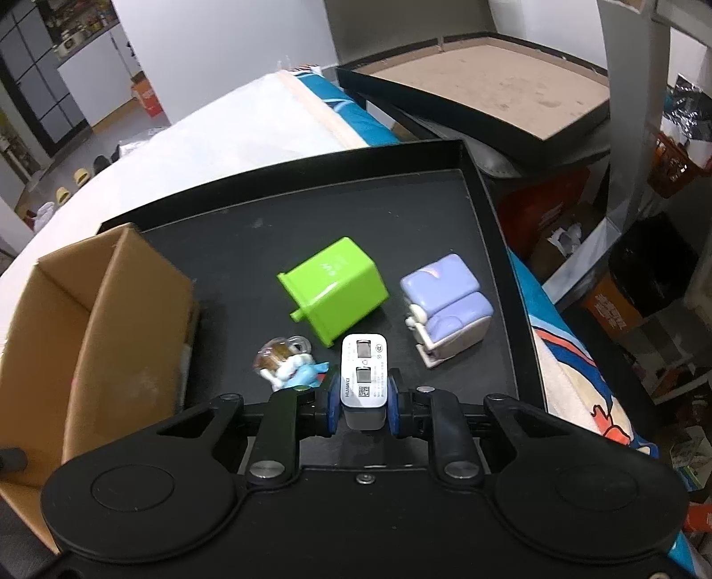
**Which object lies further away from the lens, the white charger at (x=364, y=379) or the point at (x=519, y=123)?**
point at (x=519, y=123)

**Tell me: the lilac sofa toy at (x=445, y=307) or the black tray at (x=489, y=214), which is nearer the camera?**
lilac sofa toy

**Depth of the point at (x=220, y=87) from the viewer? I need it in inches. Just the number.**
45.2

